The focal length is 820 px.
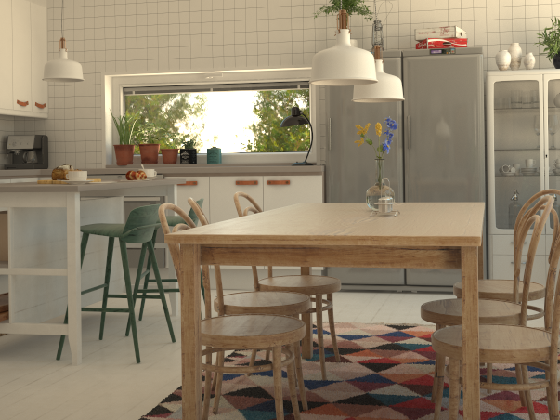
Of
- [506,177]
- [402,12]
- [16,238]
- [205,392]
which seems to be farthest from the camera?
[402,12]

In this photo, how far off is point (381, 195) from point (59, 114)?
471 cm

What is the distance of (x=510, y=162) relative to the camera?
578 cm

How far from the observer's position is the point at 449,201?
5.84 metres

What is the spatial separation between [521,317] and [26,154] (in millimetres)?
5091

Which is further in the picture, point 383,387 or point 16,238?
point 16,238

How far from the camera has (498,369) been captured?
375 centimetres

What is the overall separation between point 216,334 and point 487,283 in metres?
1.45

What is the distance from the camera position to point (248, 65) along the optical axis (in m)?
6.68

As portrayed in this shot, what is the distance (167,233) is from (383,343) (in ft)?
6.56

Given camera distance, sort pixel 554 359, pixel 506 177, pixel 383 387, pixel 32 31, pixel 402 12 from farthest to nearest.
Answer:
1. pixel 32 31
2. pixel 402 12
3. pixel 506 177
4. pixel 383 387
5. pixel 554 359

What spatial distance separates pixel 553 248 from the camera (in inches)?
135

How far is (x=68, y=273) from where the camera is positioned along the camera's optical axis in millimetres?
4019

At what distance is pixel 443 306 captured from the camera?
308cm

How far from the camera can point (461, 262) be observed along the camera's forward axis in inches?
91.5

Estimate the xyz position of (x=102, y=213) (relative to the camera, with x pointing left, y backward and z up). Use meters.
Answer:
(1.08, -5.05, -0.02)

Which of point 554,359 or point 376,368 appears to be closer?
point 554,359

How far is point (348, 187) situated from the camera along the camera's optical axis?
6012 millimetres

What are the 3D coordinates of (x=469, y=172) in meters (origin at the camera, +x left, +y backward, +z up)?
(-1.34, -5.79, 0.27)

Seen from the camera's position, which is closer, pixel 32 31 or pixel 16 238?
pixel 16 238

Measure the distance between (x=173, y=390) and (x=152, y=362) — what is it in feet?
1.72

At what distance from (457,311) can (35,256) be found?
2.34 meters

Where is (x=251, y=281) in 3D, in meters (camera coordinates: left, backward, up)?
(0.22, -6.26, -0.53)
